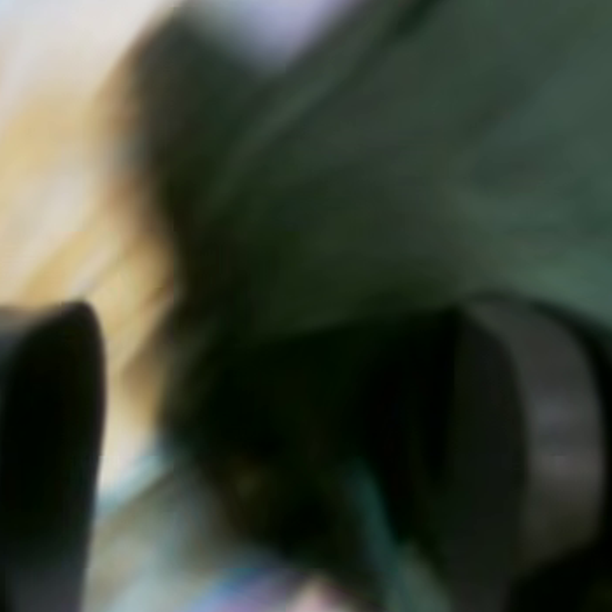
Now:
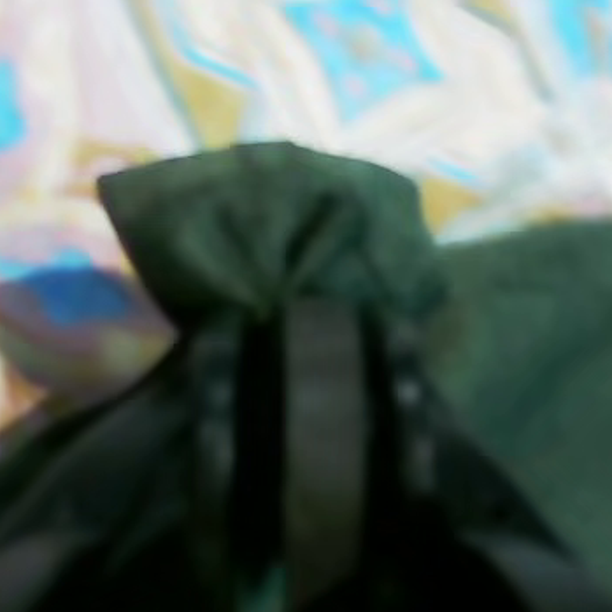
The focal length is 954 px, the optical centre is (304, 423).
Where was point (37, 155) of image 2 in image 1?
out of view
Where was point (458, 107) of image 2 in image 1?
out of view
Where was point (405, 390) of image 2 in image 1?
on the gripper
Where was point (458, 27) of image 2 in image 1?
out of view
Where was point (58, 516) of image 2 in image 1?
on the gripper
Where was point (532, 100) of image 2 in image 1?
out of view
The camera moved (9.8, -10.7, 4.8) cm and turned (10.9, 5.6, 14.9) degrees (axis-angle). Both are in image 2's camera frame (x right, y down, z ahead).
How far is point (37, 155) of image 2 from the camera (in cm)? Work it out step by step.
Same point in image 1: out of view, so can't triangulate
Depth: about 16.1 cm
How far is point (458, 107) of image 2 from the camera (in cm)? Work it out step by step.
Same point in image 1: out of view, so can't triangulate
Depth: about 19.8 cm
